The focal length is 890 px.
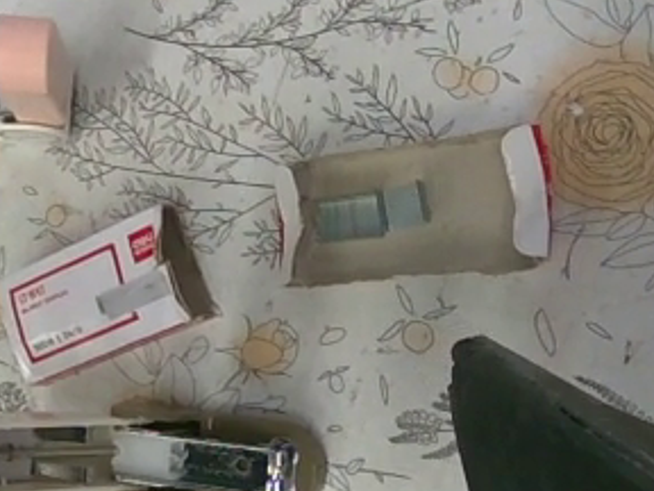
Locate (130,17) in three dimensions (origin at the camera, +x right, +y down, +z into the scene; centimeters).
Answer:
(-6.7, -7.8, 29.9)

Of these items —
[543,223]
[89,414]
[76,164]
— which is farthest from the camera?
[76,164]

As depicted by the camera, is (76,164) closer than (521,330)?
No

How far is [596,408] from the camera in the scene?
0.370 ft

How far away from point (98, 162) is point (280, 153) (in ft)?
0.217

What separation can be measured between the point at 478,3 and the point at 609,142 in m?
0.055

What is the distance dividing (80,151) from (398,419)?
0.140 metres

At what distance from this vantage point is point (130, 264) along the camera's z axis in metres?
0.274

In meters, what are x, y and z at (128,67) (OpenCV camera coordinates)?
(-0.068, -0.061, 0.298)

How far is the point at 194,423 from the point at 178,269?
0.048m

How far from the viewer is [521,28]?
261 mm

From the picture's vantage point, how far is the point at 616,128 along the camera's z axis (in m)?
0.252

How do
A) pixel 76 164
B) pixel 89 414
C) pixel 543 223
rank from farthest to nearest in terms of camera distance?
pixel 76 164 → pixel 89 414 → pixel 543 223

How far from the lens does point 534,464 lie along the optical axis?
0.115 m

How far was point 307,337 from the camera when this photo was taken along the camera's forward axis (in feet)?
0.895

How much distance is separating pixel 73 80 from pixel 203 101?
5.2 centimetres

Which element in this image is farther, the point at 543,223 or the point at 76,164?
the point at 76,164

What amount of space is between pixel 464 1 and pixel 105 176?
0.422 feet

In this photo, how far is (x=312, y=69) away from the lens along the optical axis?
0.279 metres

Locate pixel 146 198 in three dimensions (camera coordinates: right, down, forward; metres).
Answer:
(-0.060, -0.016, 0.293)

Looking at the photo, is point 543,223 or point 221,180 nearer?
point 543,223

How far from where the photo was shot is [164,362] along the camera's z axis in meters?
0.287

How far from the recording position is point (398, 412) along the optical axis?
263mm
